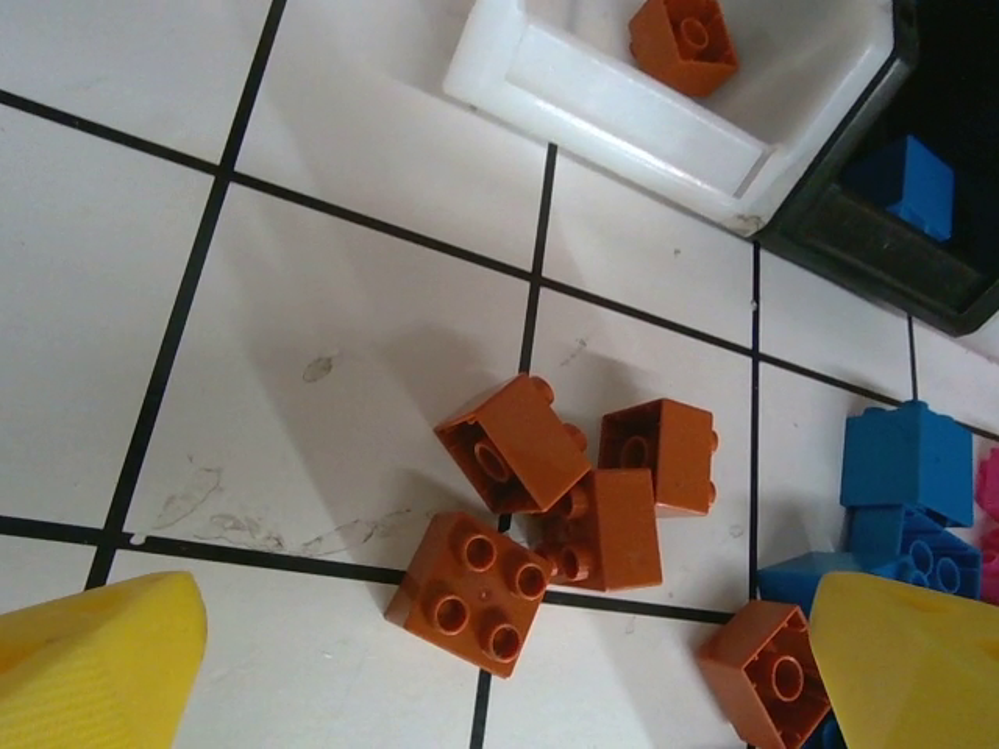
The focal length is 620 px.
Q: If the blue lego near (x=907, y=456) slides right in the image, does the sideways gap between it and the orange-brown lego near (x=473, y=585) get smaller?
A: No
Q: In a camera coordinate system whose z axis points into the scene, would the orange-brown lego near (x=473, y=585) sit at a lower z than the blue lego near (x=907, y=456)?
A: Yes
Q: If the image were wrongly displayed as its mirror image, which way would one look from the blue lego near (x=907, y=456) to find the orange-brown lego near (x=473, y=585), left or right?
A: Right
